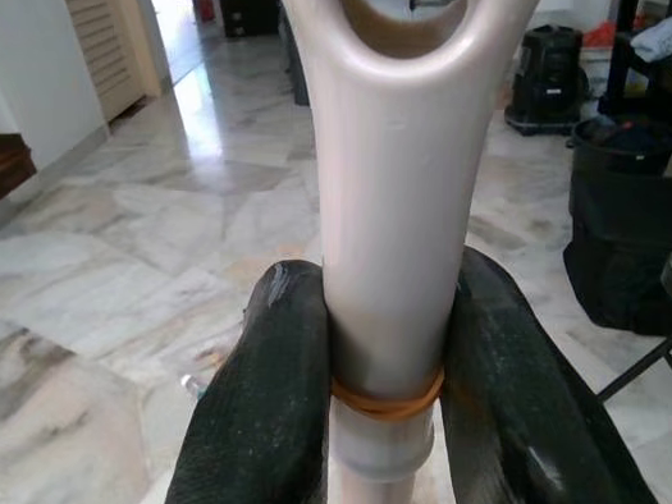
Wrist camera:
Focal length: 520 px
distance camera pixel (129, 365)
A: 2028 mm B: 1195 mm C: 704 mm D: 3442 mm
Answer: B
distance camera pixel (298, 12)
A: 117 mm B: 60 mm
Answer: B
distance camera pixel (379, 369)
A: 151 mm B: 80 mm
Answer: B
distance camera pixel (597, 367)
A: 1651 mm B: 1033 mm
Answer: B
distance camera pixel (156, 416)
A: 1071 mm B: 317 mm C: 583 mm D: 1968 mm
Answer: A
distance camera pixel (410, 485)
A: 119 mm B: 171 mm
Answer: A
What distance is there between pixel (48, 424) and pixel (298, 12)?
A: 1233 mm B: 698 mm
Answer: A
